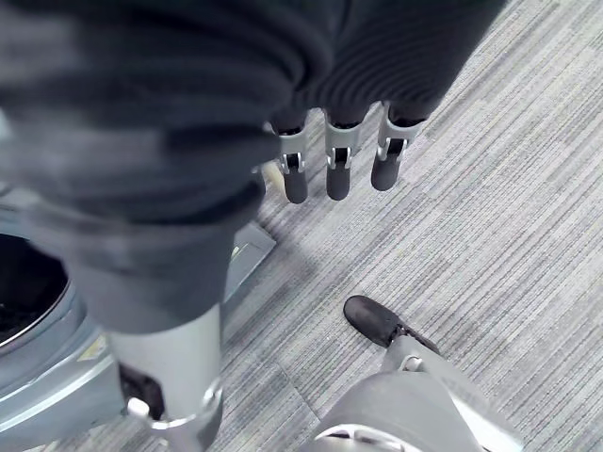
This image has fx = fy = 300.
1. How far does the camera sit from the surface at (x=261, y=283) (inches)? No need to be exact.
The surface at (x=261, y=283) sits about 25 inches away.
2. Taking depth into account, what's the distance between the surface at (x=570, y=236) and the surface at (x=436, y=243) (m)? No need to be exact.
Roughly 0.22 metres in a straight line.
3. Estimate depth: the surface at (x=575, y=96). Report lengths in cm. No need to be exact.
It's about 57 centimetres away.
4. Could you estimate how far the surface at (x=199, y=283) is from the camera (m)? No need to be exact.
Estimated at 0.07 metres.
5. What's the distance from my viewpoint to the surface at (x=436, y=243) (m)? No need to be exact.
Its depth is about 0.57 metres.
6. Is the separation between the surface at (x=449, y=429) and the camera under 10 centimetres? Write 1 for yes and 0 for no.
0
